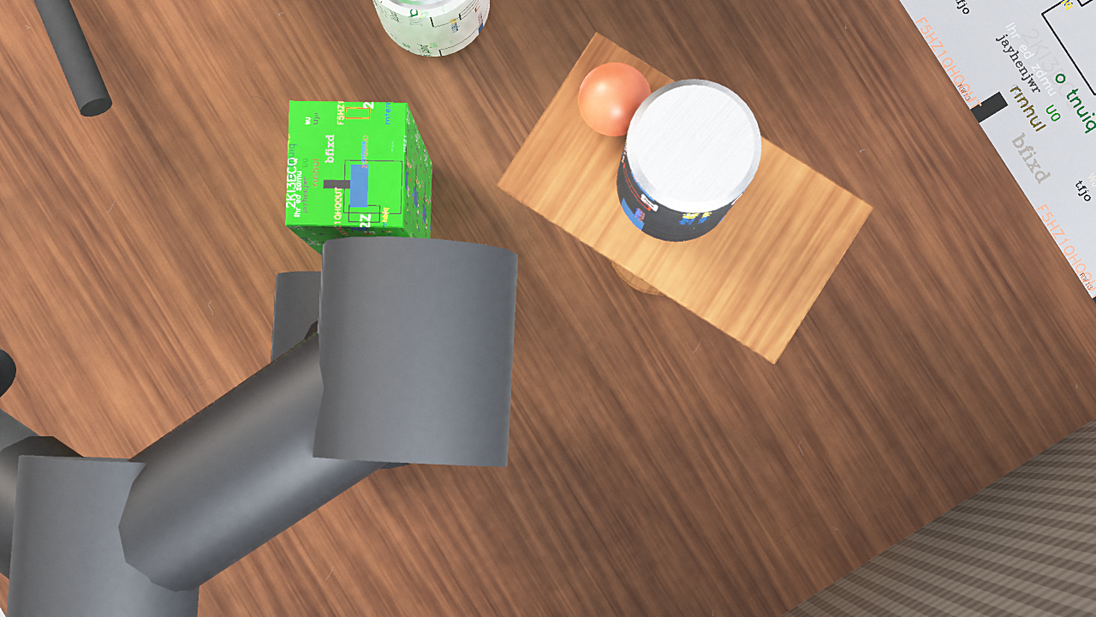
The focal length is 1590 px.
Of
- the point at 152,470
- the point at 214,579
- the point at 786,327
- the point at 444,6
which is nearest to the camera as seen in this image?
the point at 152,470

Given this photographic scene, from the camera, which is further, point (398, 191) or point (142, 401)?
point (142, 401)

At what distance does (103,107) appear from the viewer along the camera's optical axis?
1050mm

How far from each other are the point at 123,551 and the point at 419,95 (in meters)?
0.46

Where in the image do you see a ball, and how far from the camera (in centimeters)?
(612, 98), 86.1 centimeters

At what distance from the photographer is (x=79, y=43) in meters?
1.05

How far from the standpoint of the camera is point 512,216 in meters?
1.11

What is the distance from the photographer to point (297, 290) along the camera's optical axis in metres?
0.88

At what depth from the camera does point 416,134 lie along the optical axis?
0.98 m

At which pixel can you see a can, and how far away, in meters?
[687, 159], 0.775 meters

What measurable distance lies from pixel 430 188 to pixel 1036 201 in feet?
3.15

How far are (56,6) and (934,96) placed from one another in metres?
0.60

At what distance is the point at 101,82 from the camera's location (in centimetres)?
104.6

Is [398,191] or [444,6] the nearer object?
[398,191]

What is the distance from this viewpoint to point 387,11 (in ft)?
3.35

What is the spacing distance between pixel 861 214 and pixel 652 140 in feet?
0.58

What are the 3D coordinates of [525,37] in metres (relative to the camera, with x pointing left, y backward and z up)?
(0.016, -1.116, 0.190)

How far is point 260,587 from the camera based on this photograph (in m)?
1.08

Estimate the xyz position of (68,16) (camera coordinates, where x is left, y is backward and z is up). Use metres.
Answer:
(0.318, -1.056, 0.193)
